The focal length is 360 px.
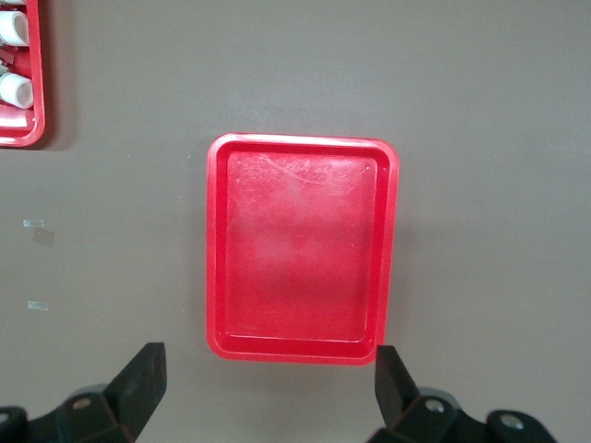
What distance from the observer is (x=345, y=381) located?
56.6 cm

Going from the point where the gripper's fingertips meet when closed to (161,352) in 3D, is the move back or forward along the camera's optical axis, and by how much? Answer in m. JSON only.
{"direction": "back", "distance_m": 0.019}

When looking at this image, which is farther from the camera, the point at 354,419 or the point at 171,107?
the point at 354,419

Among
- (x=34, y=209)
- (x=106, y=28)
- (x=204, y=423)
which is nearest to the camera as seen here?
(x=106, y=28)

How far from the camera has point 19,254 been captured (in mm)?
545

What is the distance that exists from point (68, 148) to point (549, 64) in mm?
696

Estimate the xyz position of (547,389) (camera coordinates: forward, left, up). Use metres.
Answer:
(0.562, -0.395, -0.265)

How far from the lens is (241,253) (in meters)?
0.54

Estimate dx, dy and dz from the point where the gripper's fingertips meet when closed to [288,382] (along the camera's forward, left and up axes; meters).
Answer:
(0.404, 0.004, -0.195)

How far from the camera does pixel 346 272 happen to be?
539mm

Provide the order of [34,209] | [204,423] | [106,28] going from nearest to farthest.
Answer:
[106,28] < [34,209] < [204,423]

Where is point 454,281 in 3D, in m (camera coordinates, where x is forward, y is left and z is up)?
(0.539, -0.237, -0.088)

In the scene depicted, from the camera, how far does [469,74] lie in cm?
49.5

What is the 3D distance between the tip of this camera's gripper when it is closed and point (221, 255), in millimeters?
376

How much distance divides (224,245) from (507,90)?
46.1 centimetres

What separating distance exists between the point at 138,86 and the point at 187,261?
264mm

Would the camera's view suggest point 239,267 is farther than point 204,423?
No

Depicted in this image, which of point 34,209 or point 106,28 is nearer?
point 106,28

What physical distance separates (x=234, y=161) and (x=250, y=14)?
203mm

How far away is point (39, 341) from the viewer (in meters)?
0.56

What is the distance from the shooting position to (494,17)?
0.48 m

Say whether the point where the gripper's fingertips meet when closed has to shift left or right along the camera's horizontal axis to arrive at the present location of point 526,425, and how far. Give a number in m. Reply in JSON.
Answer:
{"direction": "right", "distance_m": 0.071}

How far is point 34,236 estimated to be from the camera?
0.54m

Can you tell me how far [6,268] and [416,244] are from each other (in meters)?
0.63

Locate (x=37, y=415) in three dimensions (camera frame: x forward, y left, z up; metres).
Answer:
(0.583, 0.428, -0.317)

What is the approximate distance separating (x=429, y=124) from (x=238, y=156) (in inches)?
10.89

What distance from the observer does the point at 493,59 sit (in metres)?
0.49
